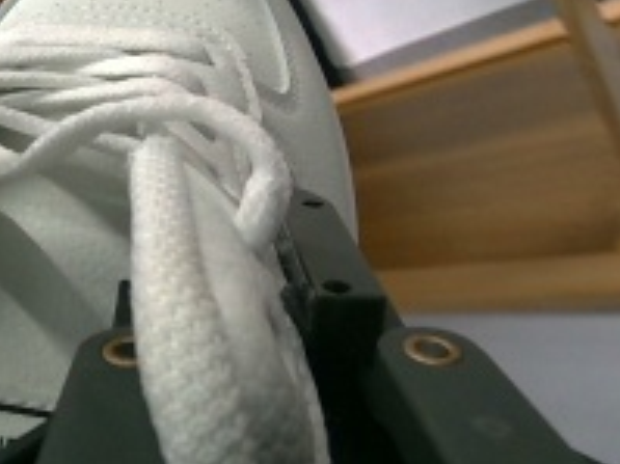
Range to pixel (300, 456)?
That's 6.5 centimeters.
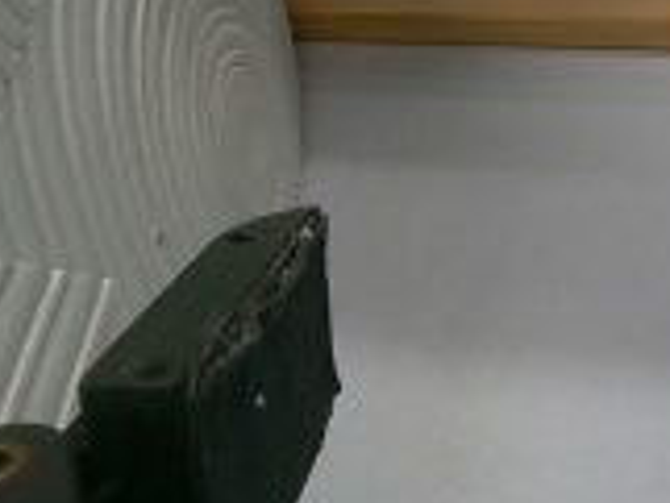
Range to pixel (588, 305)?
That's 19.3 centimeters.
